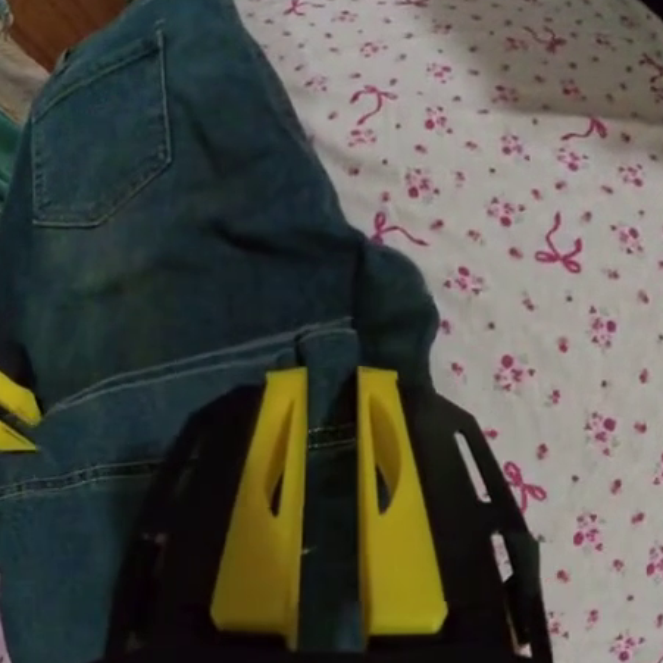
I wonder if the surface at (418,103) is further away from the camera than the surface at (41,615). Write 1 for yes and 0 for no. 1
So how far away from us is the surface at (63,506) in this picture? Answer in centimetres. 22.9 cm
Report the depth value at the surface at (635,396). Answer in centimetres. 21.8 cm
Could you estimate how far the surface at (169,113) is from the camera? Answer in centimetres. 30.5 cm
